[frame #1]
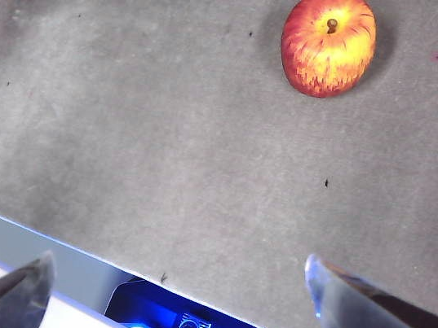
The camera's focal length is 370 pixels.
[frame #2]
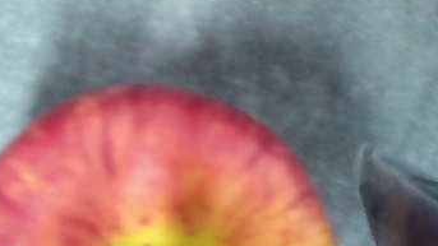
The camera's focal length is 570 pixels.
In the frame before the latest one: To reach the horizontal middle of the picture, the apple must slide left.
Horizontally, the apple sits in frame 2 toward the left.
